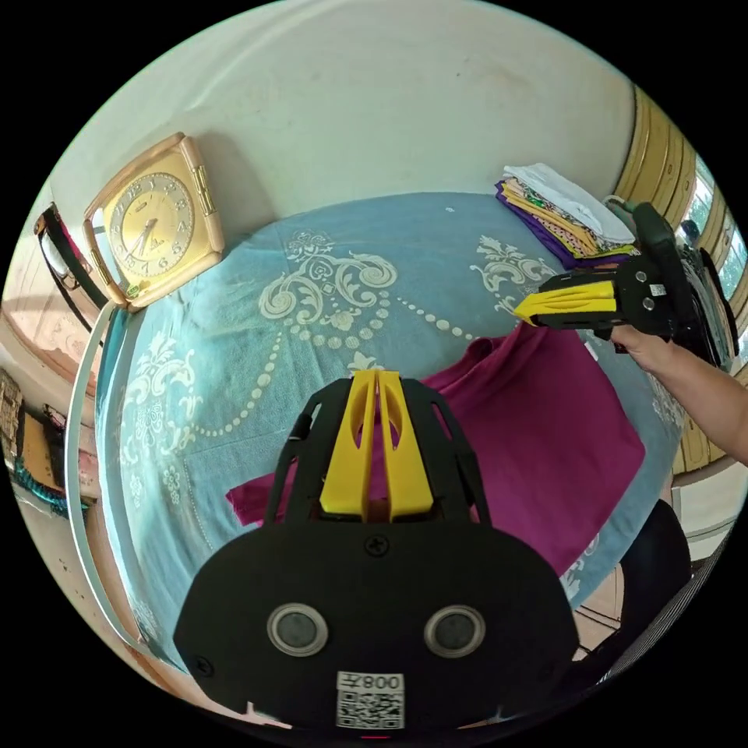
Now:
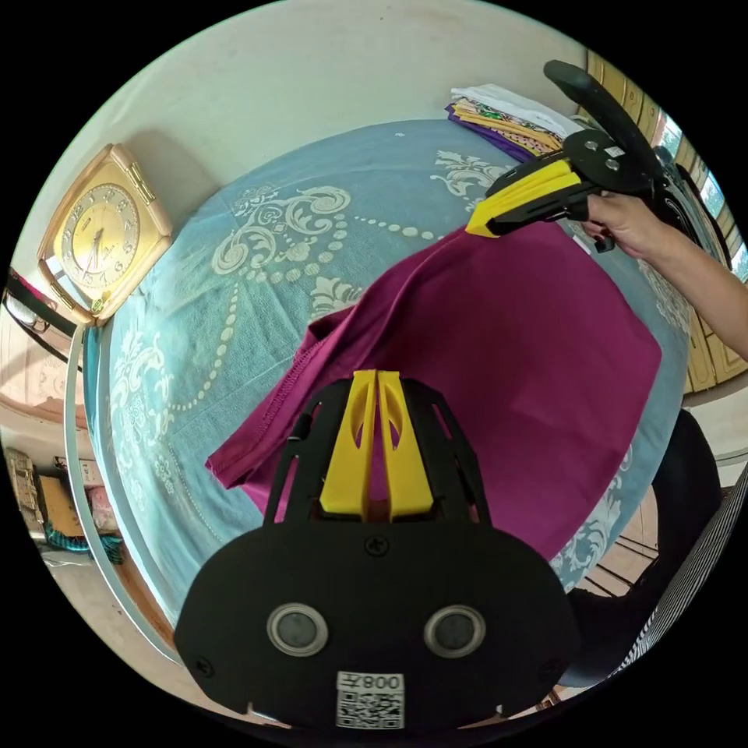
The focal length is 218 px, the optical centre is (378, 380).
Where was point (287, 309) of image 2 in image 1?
[324, 375]
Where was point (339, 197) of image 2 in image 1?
[386, 272]
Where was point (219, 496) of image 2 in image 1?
[227, 521]
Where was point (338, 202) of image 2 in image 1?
[385, 278]
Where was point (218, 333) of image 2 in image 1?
[255, 376]
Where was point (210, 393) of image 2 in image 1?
[238, 430]
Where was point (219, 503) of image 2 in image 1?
[226, 527]
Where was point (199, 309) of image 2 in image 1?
[239, 345]
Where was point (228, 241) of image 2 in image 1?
[278, 284]
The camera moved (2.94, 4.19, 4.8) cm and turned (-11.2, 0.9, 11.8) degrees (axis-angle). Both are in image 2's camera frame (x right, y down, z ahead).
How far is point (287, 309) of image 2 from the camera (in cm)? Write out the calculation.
Same point in image 1: (324, 375)
Lens distortion: too large to triangulate
Depth ≈ 26.8 cm
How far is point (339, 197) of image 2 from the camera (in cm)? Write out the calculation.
Same point in image 1: (386, 272)
Lens distortion: too large to triangulate
Depth ≈ 31.6 cm
